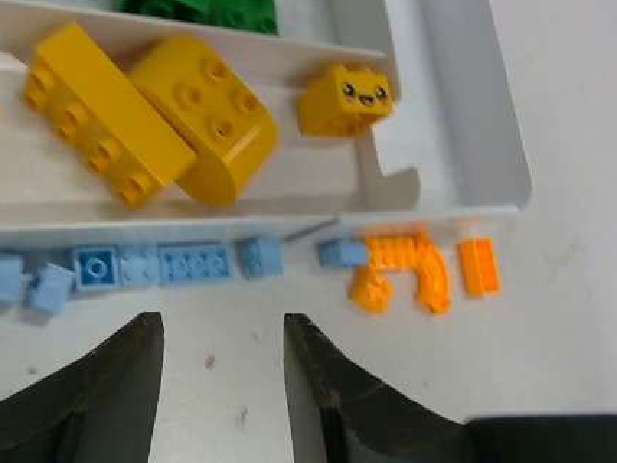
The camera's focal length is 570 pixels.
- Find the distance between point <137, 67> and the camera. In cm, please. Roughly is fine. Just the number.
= 21
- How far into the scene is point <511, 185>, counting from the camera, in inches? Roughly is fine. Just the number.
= 13
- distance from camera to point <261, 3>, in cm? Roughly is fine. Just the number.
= 26
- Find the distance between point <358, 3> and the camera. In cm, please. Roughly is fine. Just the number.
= 29
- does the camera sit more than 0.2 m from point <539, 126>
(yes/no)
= yes
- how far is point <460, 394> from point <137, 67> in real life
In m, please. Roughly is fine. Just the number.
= 0.23
